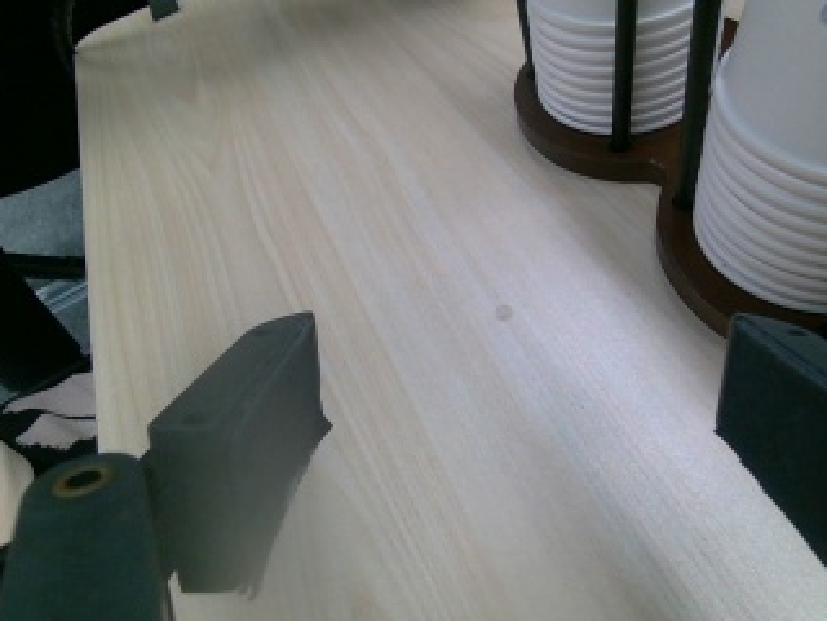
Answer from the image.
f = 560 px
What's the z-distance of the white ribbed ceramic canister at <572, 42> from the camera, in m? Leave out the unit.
0.195
